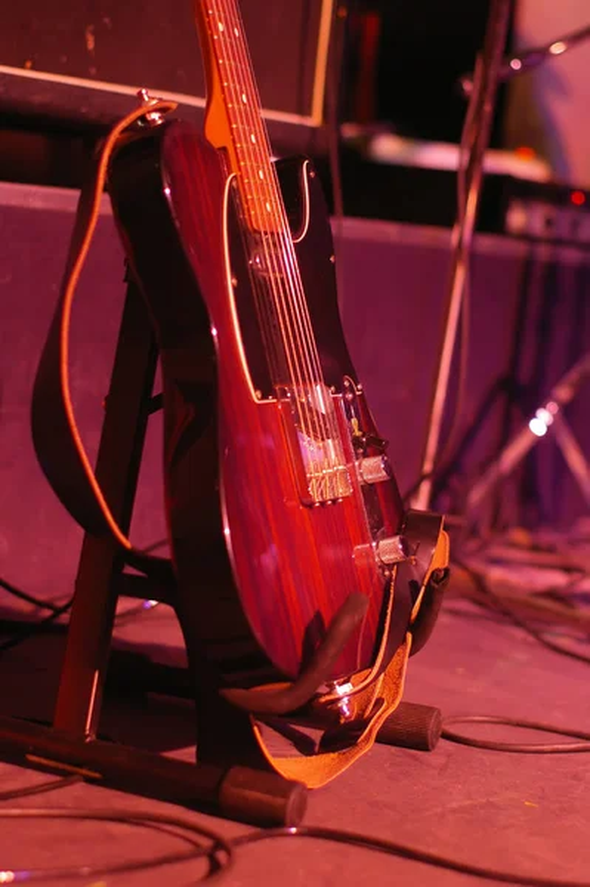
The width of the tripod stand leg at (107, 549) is 32 millimetres.
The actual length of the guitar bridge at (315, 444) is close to 84 millimetres.
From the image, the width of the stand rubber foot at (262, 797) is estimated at 35 millimetres.
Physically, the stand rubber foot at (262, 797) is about 58 millimetres in length.
